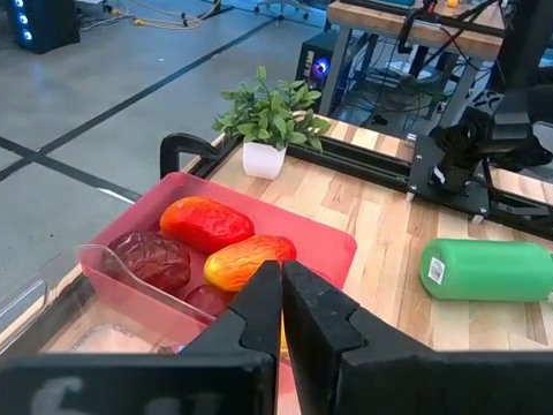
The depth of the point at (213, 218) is 45.0cm.
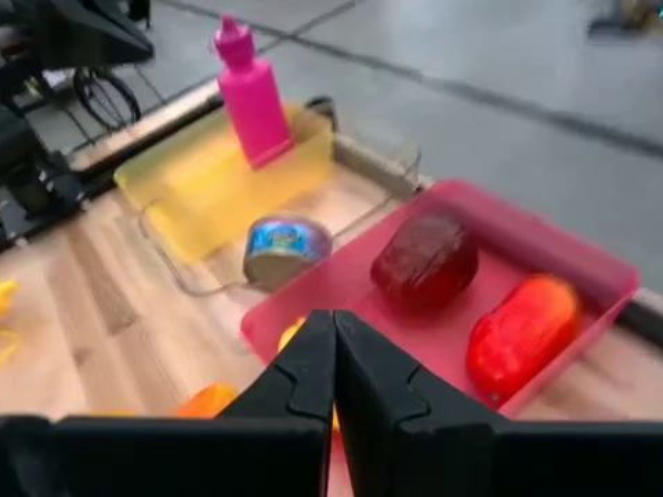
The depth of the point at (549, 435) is 3.6cm.
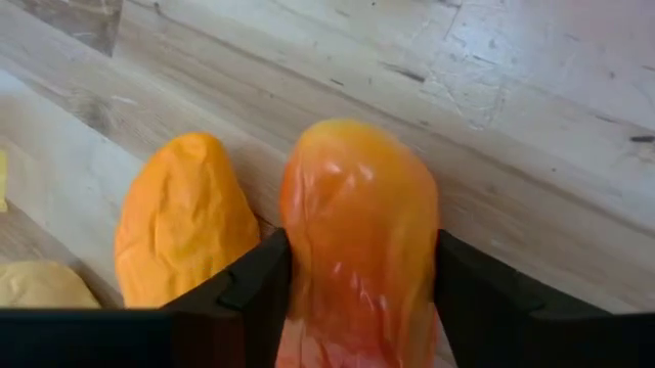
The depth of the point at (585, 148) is 10.5cm.
